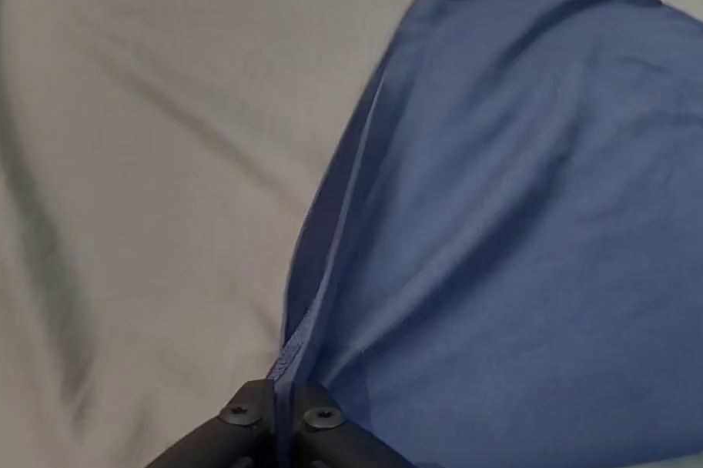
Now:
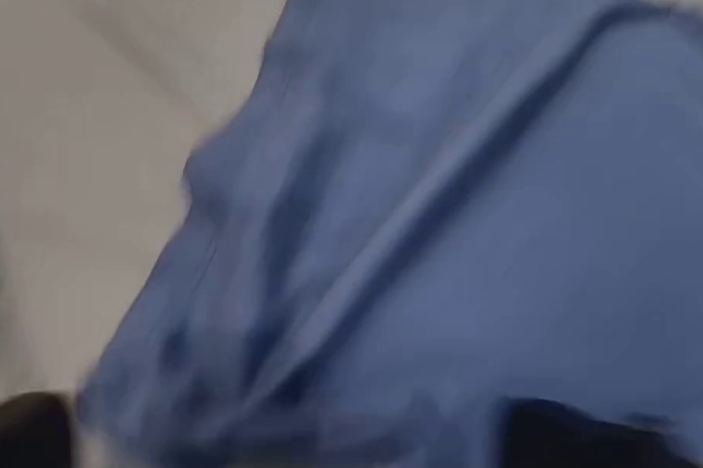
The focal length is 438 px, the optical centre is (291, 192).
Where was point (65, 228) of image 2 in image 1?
[152, 300]
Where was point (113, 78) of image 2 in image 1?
[176, 148]
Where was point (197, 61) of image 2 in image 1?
[255, 124]
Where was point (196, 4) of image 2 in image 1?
[244, 65]
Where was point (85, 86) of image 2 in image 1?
[150, 158]
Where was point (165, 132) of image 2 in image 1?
[235, 199]
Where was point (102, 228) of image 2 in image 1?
[188, 297]
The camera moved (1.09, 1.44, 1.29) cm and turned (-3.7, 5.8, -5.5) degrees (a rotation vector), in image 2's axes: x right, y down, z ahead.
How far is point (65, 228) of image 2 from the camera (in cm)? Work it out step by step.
In image 1: (152, 300)
Lens distortion: too large to triangulate
Depth ≈ 17.3 cm
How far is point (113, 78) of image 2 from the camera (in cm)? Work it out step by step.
In image 1: (176, 148)
Lens distortion: too large to triangulate
Depth ≈ 22.3 cm
